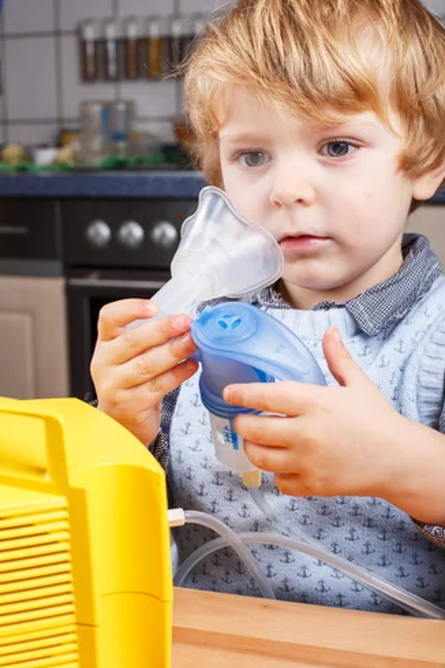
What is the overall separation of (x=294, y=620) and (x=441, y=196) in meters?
1.46

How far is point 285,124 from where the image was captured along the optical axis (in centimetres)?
92

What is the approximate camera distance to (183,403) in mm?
1068

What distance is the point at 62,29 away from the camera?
3.04 m

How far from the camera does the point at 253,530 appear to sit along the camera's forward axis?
1001 millimetres

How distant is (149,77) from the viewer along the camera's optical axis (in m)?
2.95

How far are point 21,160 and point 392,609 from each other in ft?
7.11

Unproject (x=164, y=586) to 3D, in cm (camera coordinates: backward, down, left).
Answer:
(-61, 15, 3)

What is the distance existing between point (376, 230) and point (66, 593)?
1.64 ft

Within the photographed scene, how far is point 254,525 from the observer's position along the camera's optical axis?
100cm

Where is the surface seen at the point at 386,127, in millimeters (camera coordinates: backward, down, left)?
(-947, -191, -152)

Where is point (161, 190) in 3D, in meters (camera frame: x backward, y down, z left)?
(-2.27, -0.32, 0.13)

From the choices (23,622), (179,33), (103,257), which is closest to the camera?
(23,622)

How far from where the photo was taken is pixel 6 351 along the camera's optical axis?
2.56 meters

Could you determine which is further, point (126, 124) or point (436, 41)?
point (126, 124)

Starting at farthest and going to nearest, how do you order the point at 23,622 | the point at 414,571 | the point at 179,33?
the point at 179,33
the point at 414,571
the point at 23,622

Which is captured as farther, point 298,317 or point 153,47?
point 153,47

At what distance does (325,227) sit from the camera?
0.93 metres

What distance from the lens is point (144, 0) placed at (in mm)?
2937

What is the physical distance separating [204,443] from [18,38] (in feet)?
7.77

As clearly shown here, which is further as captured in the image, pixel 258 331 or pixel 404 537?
pixel 404 537

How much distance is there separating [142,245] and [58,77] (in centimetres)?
97

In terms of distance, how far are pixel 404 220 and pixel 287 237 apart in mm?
159
